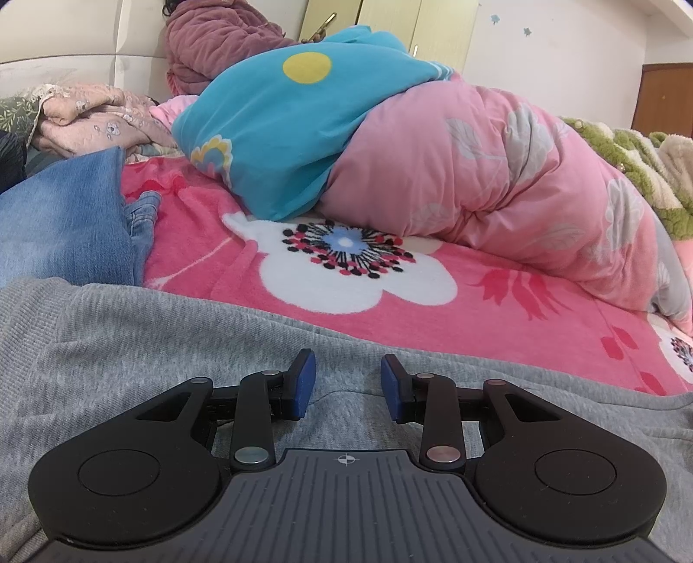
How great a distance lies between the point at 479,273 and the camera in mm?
348

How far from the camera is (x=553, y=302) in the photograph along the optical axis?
33.7 centimetres

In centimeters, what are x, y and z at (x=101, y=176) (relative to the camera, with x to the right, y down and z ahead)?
(-24.6, -10.8, 24.2)

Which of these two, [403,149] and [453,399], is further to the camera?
[403,149]

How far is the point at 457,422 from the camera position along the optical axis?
0.072 meters

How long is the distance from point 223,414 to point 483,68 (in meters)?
2.618

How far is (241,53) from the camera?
0.517m

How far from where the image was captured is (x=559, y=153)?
0.320 metres

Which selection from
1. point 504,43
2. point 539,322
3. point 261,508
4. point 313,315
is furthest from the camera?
point 504,43

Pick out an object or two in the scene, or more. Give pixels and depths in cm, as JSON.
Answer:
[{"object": "pink duvet", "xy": [498, 173], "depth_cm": 32.9}, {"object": "grey sweater", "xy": [130, 342], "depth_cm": 11.1}, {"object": "pink floral blanket", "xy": [498, 321], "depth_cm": 27.8}]

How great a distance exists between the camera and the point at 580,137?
0.339 m

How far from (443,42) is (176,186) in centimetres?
197.5

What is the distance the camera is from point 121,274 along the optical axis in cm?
16.0

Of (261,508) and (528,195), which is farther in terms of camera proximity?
(528,195)

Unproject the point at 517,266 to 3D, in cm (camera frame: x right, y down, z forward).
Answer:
(21.9, -2.3, 37.9)

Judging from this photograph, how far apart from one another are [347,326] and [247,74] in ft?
1.067

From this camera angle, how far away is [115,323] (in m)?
0.110

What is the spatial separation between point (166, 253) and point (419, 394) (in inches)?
8.98
